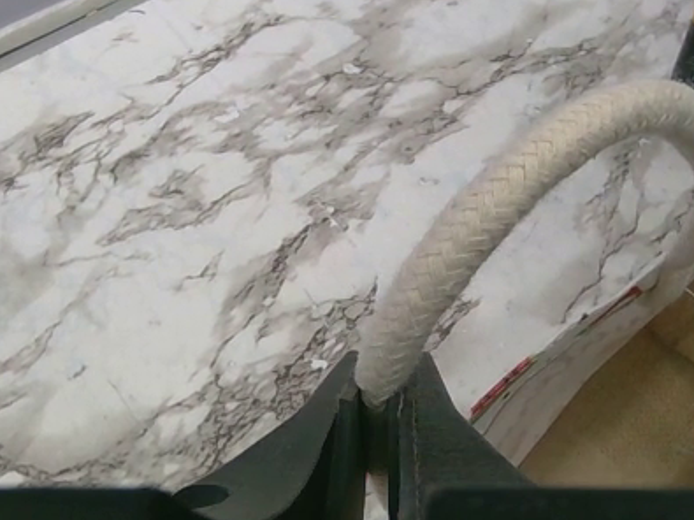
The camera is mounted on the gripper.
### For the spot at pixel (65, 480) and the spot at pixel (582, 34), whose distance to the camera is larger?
The spot at pixel (582, 34).

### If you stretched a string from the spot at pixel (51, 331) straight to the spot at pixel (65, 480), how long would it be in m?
Approximately 0.084 meters.

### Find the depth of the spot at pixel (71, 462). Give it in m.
Approximately 0.355 meters.

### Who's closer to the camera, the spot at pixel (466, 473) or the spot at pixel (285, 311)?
The spot at pixel (466, 473).

